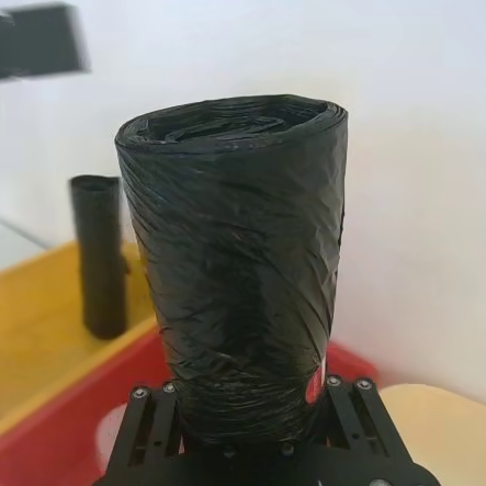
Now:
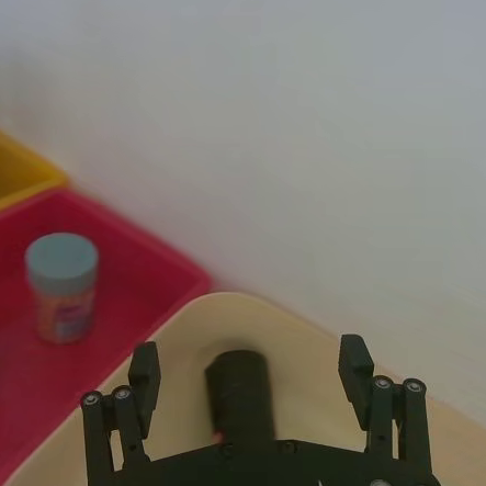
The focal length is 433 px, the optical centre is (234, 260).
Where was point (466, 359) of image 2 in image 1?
out of view
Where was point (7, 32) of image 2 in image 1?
hidden
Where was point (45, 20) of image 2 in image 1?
hidden
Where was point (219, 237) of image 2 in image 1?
[379, 326]
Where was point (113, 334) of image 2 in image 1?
hidden
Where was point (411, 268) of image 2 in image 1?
out of view
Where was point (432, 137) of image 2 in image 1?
out of view
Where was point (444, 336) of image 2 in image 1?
out of view
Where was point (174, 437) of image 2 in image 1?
out of view
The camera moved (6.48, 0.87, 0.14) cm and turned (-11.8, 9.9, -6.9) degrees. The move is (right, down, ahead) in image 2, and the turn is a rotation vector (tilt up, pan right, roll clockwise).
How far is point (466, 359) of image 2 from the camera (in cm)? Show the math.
In image 1: out of view, so can't triangulate
Depth by eye: about 29.2 cm
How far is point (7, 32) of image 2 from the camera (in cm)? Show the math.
In image 1: hidden, so can't triangulate
Depth by eye: about 37.6 cm
